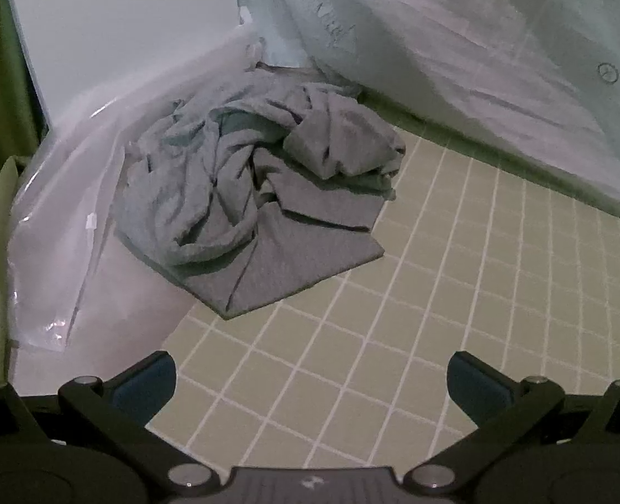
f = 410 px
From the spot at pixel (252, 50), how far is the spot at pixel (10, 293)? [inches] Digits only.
21.3
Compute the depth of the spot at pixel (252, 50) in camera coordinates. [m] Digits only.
0.647
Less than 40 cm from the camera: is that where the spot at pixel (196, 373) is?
Yes.
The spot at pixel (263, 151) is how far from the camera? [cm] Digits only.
45.1
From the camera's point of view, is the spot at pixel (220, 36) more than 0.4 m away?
Yes.
